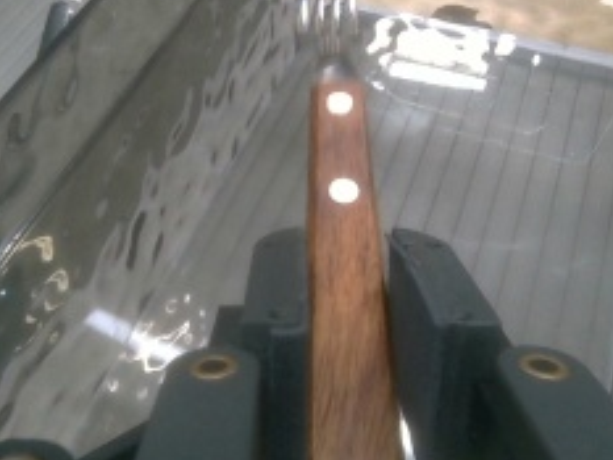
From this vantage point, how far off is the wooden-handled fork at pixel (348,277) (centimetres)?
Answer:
8.8 cm.
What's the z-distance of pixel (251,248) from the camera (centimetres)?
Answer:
The camera is 20.8 cm from pixel (251,248).
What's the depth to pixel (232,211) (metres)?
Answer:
Looks like 0.216 m.
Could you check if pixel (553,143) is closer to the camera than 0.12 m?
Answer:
No.
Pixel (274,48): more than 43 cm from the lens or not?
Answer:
No.
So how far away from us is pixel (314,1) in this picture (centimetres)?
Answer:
About 26.1 cm.
